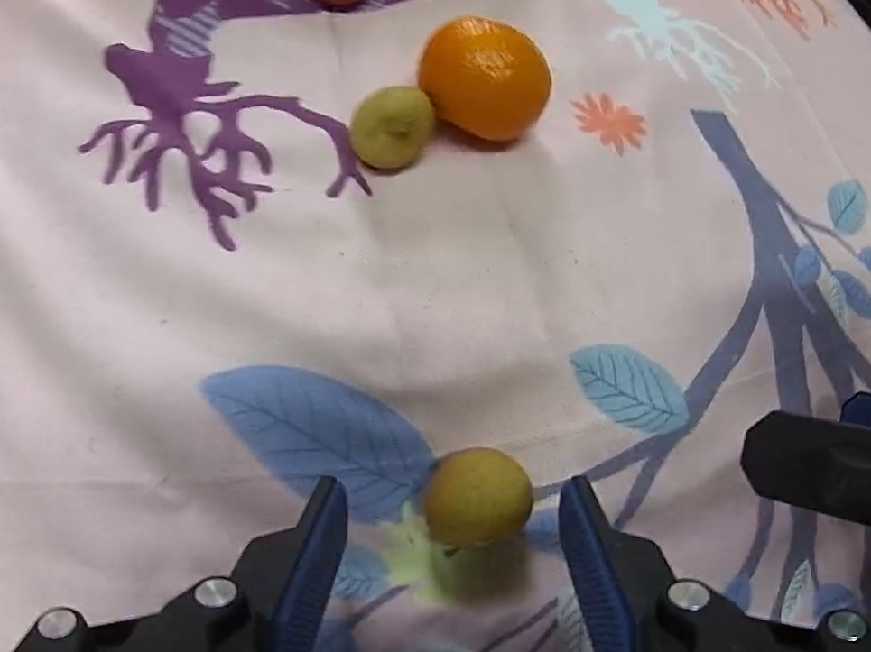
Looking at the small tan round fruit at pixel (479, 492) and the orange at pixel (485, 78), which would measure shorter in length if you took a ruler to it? The small tan round fruit
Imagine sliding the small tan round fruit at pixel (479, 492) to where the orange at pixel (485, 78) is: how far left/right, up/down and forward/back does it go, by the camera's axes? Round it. Right 0.00m; up 0.12m; forward 0.03m
